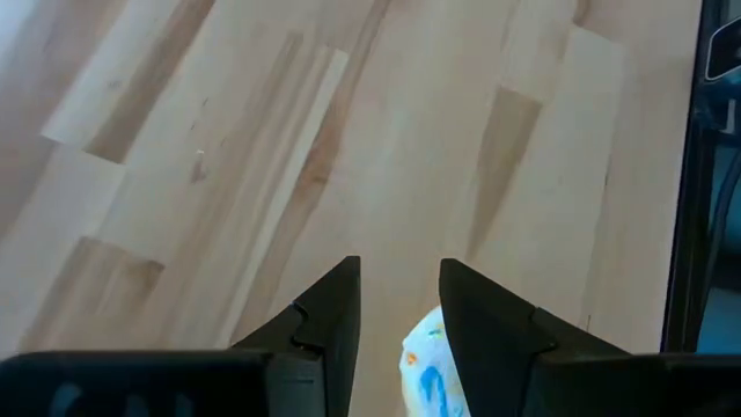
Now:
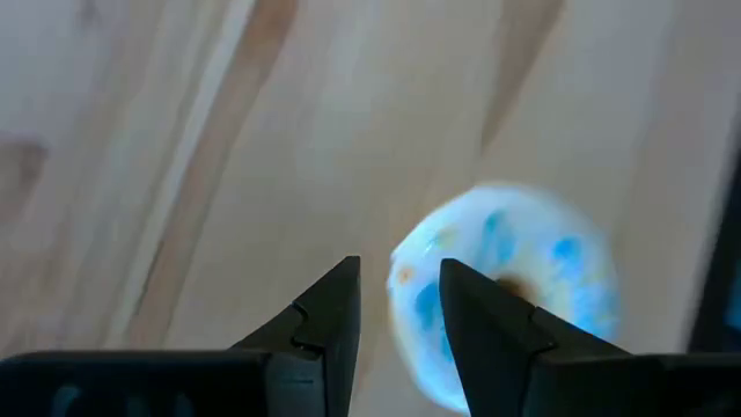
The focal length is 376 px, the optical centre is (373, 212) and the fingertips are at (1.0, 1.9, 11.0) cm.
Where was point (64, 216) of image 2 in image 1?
[171, 308]
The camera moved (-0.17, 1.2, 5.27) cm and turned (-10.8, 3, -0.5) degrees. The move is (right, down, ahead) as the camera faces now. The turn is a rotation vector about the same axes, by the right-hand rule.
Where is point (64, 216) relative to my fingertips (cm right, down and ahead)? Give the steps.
Same point in image 1: (171, 308)
Lens distortion: small
Without the rotation = (171, 308) rotated by (10.8, -3, 0.5) degrees = (151, 235)
Shift in x = 151 − 64 = 87 px
Pixels from centre = 151 − 373 = -222 px
Depth = (focal length × move right − pixels from centre × move ahead) / shift = (376 × (-0.17) − (-222) × 5.27) / 87 = (-63.92 − (-1169.94)) / 87 = 1106.02 / 87 = 12.7 cm
Right of the camera ≈ -10.6 cm
Down from the camera ≈ 0.1 cm
Offset = (right, down, depth) − fingertips = (-10.6, 0.1, 12.7) − (1.0, 1.9, 11.0) = (-11.6, -1.8, 1.7) cm
Between the fingers? no
